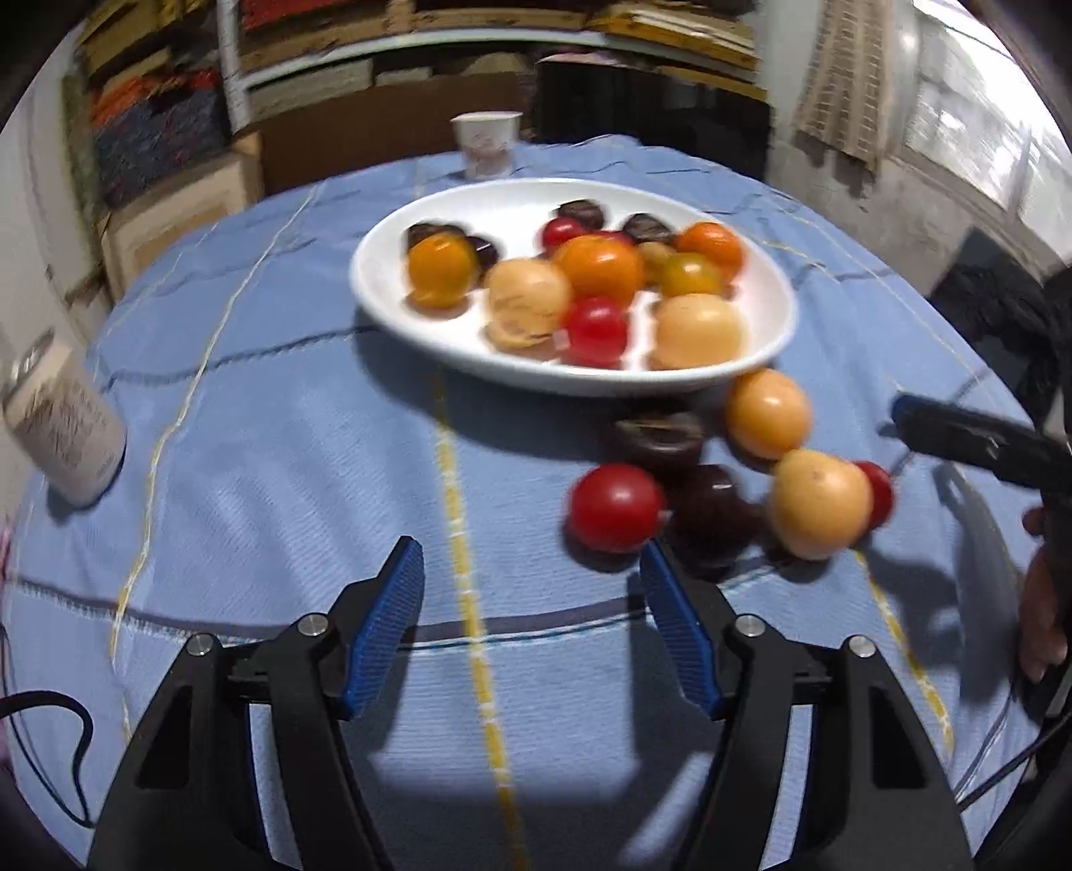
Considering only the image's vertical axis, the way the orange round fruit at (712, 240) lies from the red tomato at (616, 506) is up.
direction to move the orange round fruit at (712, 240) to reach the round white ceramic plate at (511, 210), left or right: left
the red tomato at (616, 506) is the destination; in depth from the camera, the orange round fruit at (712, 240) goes closer
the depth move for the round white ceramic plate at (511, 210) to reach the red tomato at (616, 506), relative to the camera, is closer
